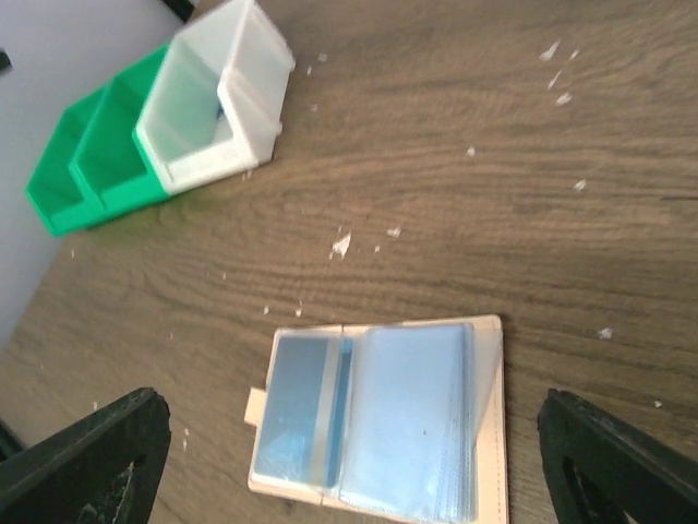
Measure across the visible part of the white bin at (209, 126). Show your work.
Real size ≈ 17.8 cm
Opposite edges: (139, 141), (292, 56)
Size in pixels = √((292 − 139)² + (141 − 56)²) = 175 px
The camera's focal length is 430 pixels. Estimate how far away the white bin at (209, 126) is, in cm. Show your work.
Depth = focal length × real size / size in pixels = 430 × 17.8 / 175 = 43.7 cm
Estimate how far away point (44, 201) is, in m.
0.538
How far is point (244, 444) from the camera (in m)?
0.288
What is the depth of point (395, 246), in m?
0.290
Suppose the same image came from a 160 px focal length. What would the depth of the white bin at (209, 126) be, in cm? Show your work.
Depth = focal length × real size / size in pixels = 160 × 17.8 / 175 = 16.3 cm
